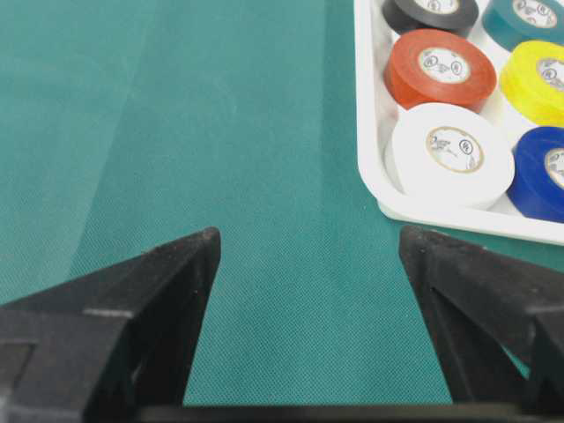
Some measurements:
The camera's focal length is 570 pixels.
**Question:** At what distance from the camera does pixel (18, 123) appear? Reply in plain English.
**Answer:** 12.7 inches or so.

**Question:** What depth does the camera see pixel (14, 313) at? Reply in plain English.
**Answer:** I'd say 3.3 inches.

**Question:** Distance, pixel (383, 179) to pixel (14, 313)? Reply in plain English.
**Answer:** It's about 9.1 inches.

